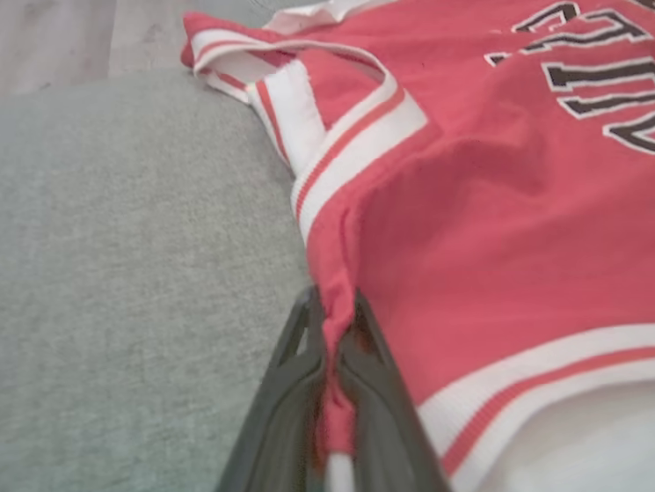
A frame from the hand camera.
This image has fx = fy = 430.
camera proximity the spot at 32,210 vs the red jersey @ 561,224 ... red jersey @ 561,224
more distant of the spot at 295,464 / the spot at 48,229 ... spot at 48,229
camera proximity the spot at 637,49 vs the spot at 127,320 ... spot at 127,320
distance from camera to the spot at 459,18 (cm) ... 23.0
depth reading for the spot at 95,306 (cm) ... 11.3
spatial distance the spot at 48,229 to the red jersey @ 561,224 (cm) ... 15.6
